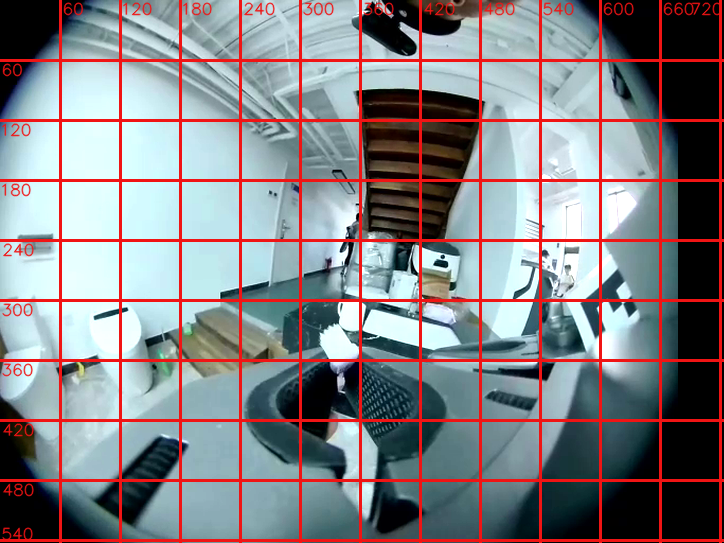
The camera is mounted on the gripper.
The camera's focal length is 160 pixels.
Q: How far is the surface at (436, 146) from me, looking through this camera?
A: 1.52 meters
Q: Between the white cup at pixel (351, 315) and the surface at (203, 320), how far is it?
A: 1.85 meters
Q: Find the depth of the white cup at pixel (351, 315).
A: 0.57 meters
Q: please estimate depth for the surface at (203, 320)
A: 1.45 meters
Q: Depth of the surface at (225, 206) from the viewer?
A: 1.66 meters
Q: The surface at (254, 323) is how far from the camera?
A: 1.63 meters
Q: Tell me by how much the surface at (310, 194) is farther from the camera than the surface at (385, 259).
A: 1.36 meters
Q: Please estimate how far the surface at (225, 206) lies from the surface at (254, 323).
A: 1.47 meters
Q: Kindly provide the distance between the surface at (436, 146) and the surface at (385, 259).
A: 1.61 meters
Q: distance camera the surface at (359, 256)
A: 2.07 meters
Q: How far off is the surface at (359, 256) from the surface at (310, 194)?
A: 2.16 meters
